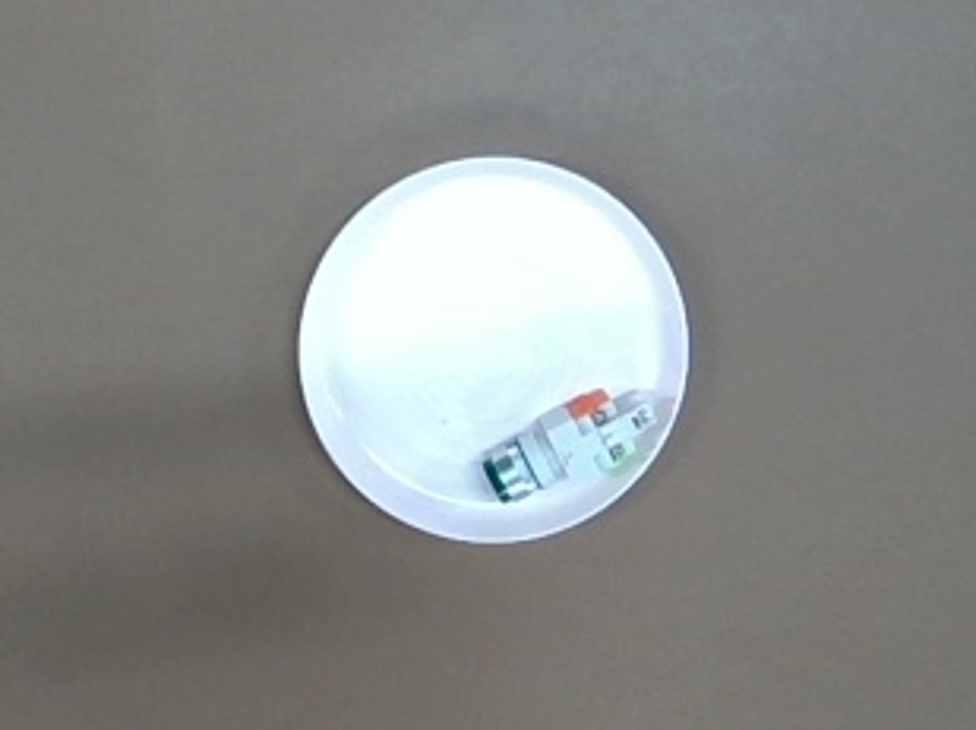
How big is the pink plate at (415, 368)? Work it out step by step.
Real size ≈ 18.1 cm
Edge pixels: (298, 350), (690, 350)
Apparent size = 690 − 298 = 392 px
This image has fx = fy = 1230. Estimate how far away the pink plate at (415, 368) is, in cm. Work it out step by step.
Depth = focal length × real size / apparent size = 1230 × 18.1 / 392 = 56.8 cm
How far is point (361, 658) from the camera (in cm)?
61.4
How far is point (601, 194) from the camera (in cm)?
55.5
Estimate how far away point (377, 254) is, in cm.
57.2
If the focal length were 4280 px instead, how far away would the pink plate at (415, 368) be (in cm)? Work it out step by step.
Depth = focal length × real size / apparent size = 4280 × 18.1 / 392 = 197.6 cm
